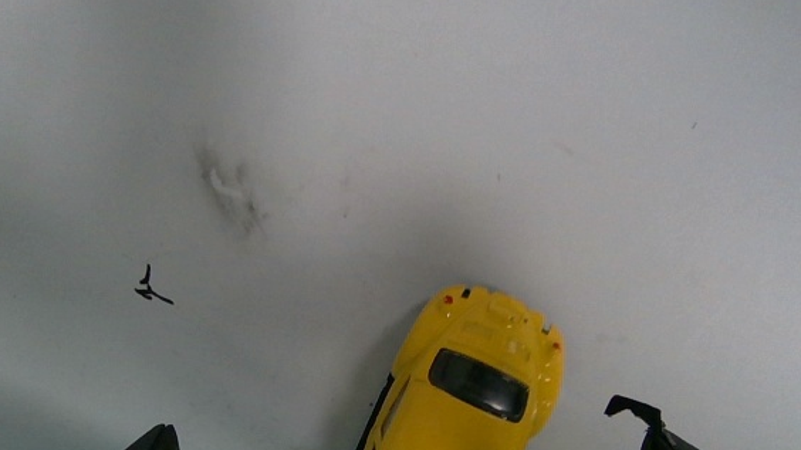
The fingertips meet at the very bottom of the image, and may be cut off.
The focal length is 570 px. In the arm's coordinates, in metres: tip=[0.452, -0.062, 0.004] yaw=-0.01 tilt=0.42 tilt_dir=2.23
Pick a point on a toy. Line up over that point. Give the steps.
Toy: at (470, 392)
Spot straight below the gripper: (431, 352)
Offset right in the picture ≈ 0.011 m
Offset up in the picture ≈ -0.008 m
Picture right, in the arm's axes = (cos(yaw), sin(yaw)) = (cos(-0.01), sin(-0.01)) = (1.000, -0.010)
Picture up, in the arm's axes = (-sin(yaw), cos(yaw)) = (0.010, 1.000)
Move = offset right * picture right + offset up * picture up = 0.011 * (1.000, -0.010) + (-0.008) * (0.010, 1.000) = (0.011, -0.008) m
Target = tip + move = (0.452, -0.062) + (0.011, -0.008) = (0.463, -0.070) m
Distance to move = sqrt(0.011^2 + (-0.008)^2) = 0.014 m
Lined up before moving (within 0.02 m)? 0.014 < 0.02, so yes
